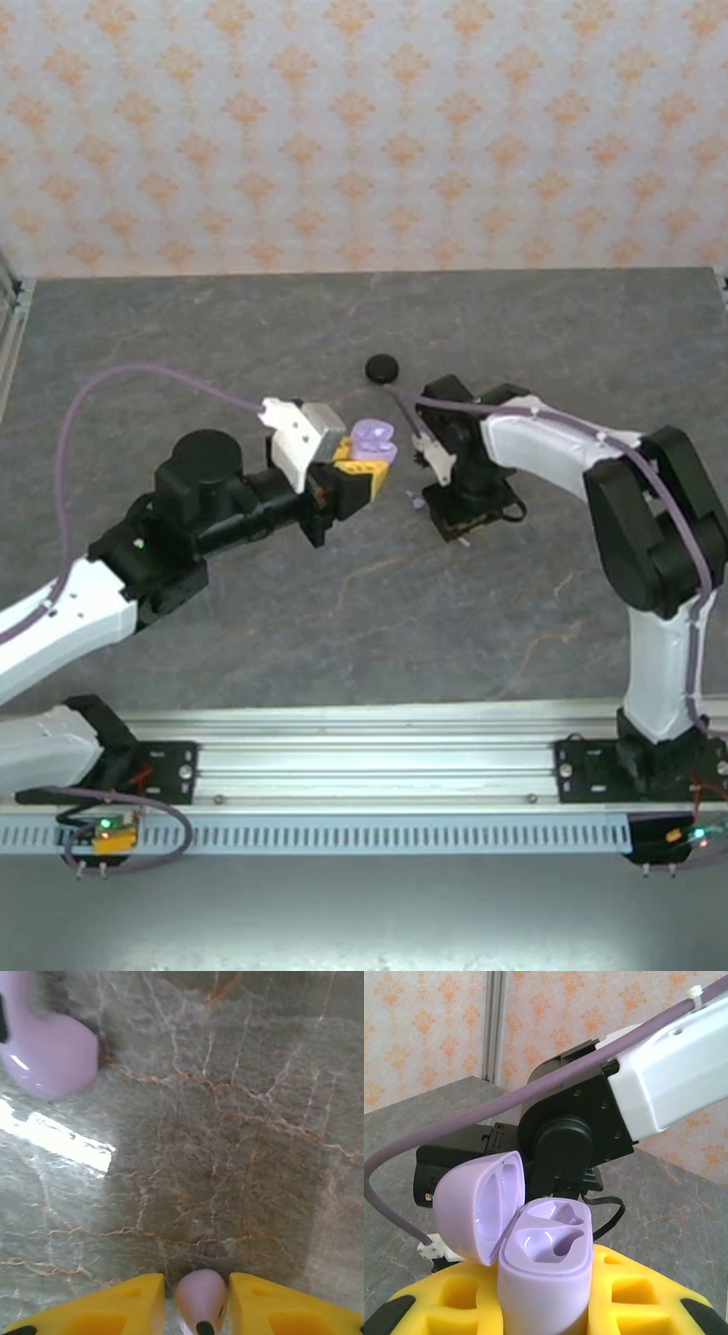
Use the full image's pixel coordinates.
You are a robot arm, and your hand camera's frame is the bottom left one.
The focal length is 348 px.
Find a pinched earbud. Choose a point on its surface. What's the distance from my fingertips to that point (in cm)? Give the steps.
Where the fingertips would meet: pixel (197, 1288), depth ≈ 9.3 cm
Pinched earbud: pixel (202, 1312), depth ≈ 7.9 cm
Ahead = object depth - fingertip depth = 7.9 - 9.3 = -1.4 cm
Right of the fingertips ≈ 0.1 cm
Down from the fingertips ≈ 0.0 cm
Distance = √(ahead² + right² + down²) = √((-1.4)² + 0.1² + 0.0²) = 1.4 cm
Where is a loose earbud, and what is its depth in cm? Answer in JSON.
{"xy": [43, 1037], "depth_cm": 5.8}
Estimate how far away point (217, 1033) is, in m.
0.066
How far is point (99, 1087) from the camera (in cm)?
7.2
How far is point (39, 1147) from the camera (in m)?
0.079
